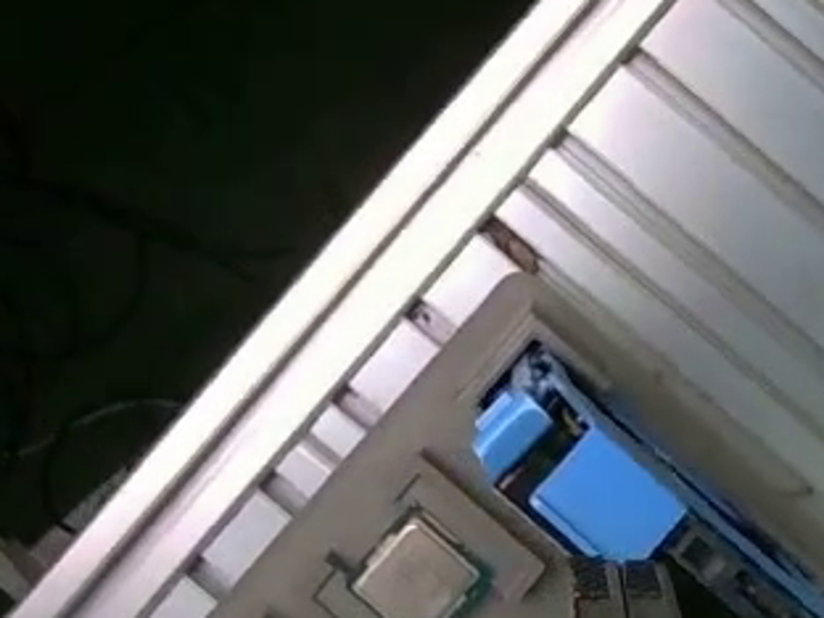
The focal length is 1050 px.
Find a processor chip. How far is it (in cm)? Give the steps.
Pixel: (418, 582)
Opposite edges: (378, 547), (457, 617)
Size in the image = sqrt((457 - 378)^2 + (617 - 547)^2) = 106 px
Physical size ≈ 3.6 cm
Depth = focal length * physical size / size in the image = 1050 * 3.6 / 106 = 35.7 cm
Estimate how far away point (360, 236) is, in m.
0.372
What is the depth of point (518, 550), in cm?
35.0
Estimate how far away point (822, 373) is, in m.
0.376
